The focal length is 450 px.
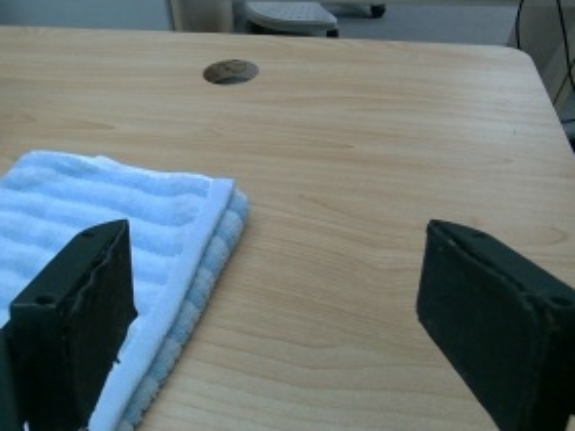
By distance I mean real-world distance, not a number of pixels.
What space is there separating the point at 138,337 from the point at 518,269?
147mm

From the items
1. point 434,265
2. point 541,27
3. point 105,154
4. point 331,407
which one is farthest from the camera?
point 541,27

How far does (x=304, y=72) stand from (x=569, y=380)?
1.145 feet

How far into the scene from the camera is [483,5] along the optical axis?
4.095 ft

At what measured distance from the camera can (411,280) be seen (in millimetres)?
223

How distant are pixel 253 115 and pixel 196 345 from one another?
7.64 inches

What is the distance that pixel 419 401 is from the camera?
179mm

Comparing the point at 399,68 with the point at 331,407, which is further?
the point at 399,68

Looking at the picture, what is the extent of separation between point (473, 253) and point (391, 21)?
208.4cm

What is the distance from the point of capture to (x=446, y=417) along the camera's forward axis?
0.175 m

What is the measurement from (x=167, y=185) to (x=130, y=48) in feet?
0.851

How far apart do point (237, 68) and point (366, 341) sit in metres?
0.283

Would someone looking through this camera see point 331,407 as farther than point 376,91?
No

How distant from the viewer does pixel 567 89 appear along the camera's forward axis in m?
1.342

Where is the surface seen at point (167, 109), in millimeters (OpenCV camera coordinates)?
(-95, -83, 343)

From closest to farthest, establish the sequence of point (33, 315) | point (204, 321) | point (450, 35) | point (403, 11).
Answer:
point (33, 315), point (204, 321), point (450, 35), point (403, 11)

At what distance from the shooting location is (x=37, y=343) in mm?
62

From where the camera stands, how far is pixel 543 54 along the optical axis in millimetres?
1407

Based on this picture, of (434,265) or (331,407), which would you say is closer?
(434,265)

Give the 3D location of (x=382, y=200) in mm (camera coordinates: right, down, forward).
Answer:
(54, -9, 266)

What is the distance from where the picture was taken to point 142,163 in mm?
292

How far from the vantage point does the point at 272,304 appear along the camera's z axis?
21.0 cm

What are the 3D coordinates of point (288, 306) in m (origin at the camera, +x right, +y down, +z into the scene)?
(0.000, 0.043, 0.209)
